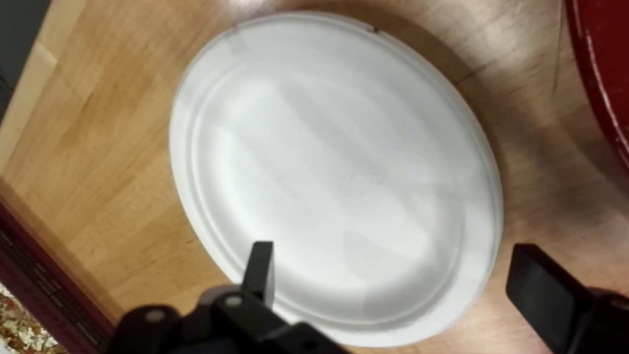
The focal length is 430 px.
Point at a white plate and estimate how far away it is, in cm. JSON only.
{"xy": [332, 154], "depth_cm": 17.8}
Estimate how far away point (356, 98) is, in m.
0.16
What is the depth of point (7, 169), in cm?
34.2
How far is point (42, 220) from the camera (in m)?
0.36
